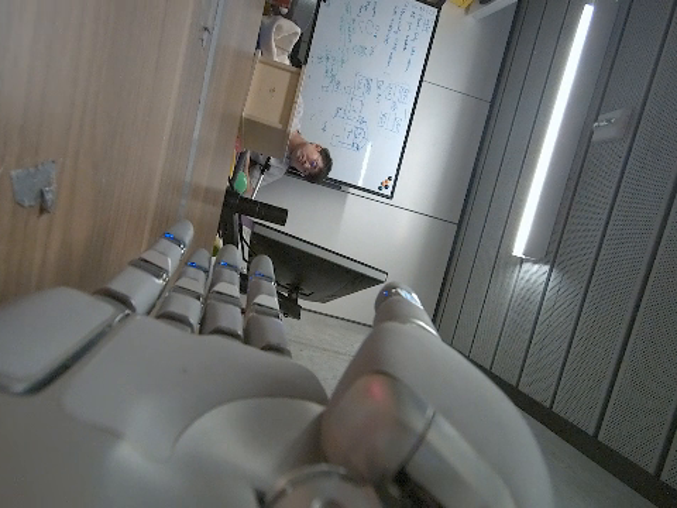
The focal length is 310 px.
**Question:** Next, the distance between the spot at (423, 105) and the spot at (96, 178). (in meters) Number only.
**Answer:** 2.596

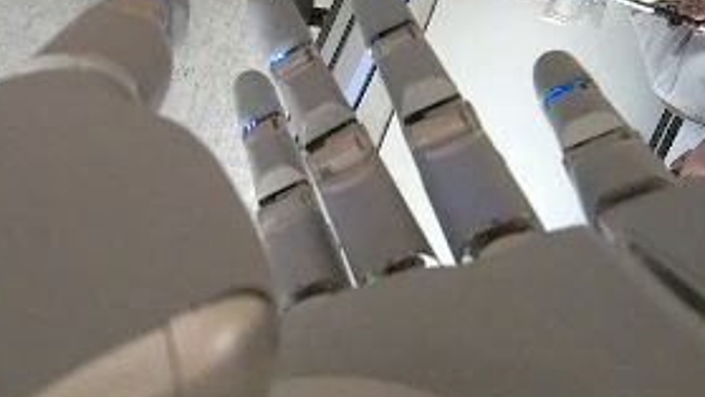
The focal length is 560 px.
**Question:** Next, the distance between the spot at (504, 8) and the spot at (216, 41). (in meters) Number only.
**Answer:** 1.332

